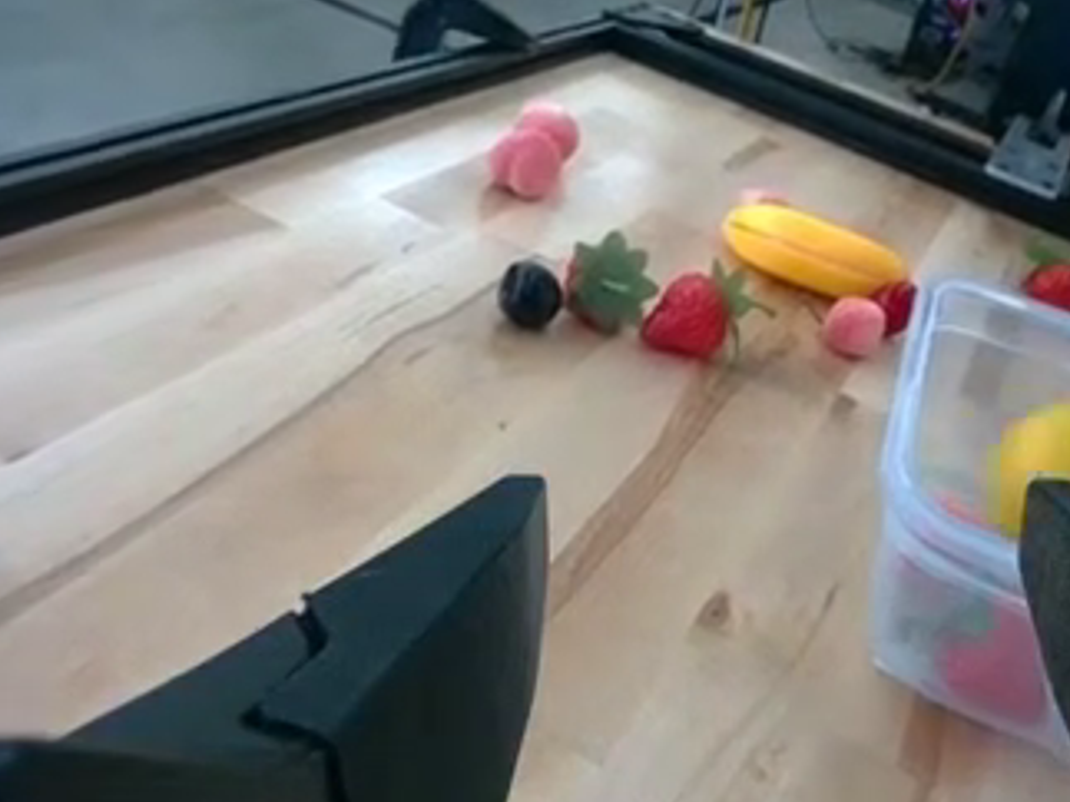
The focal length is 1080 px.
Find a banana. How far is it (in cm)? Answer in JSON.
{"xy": [790, 243], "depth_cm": 54.2}
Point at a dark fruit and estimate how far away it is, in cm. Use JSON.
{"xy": [531, 293], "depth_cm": 43.4}
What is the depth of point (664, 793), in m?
0.268
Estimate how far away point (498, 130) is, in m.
0.623
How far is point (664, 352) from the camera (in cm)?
45.8
